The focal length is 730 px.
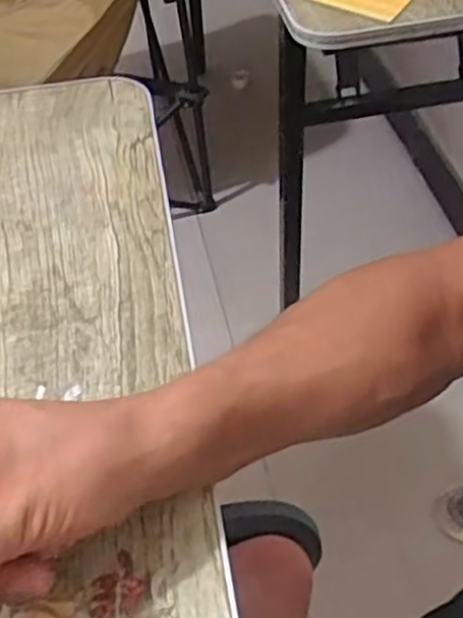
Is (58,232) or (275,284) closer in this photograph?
(58,232)

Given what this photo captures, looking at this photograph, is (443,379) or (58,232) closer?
(443,379)

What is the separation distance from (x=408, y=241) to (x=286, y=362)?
4.101 ft

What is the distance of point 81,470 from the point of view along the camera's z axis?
1.059 feet

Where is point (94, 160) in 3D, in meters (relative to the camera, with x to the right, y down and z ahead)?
(-0.106, -0.115, 0.567)

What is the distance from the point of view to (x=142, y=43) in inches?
73.09

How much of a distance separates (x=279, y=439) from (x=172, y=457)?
0.072 m

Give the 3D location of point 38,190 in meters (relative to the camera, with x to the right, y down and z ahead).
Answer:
(-0.143, -0.088, 0.547)

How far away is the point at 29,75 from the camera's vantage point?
156.1cm

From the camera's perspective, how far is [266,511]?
0.614 metres

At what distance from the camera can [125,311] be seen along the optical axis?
47.7 centimetres

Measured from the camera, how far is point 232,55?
5.870 feet

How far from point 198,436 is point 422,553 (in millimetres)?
1003

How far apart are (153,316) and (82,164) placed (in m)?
0.160

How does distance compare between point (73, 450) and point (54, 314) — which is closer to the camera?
point (73, 450)

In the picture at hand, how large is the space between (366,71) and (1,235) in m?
0.628

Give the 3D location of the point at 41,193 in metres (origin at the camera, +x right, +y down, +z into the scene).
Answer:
(-0.140, -0.085, 0.545)

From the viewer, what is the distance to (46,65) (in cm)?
154.0

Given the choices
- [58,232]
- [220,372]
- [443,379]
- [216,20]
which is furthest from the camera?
[216,20]

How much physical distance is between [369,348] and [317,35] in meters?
0.386

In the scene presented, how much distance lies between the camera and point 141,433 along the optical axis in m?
0.342

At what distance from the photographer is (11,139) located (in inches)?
23.23

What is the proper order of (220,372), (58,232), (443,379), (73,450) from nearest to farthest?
(73,450) → (220,372) → (443,379) → (58,232)
